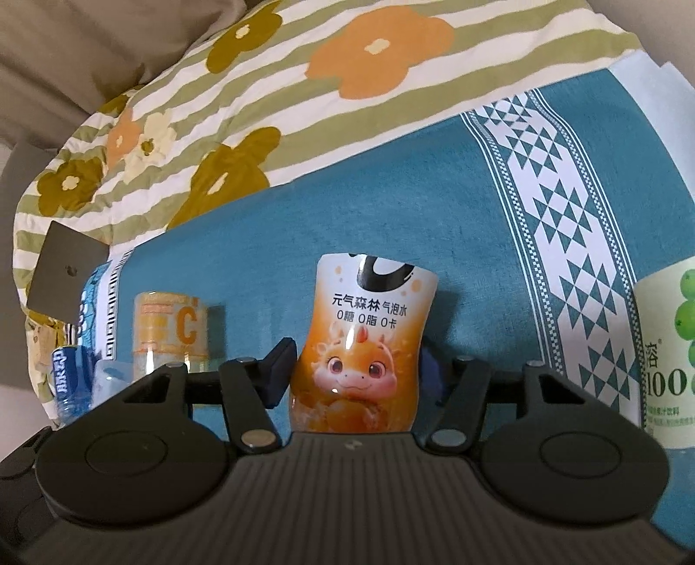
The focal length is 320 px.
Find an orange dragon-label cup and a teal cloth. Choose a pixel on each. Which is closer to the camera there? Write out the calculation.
Orange dragon-label cup: at (360, 347), depth ≈ 11.3 cm
Teal cloth: at (455, 209), depth ≈ 17.8 cm
Compare the depths: 11.3 < 17.8
Answer: orange dragon-label cup
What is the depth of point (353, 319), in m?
0.12
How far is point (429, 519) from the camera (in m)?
0.04
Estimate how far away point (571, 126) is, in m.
0.16
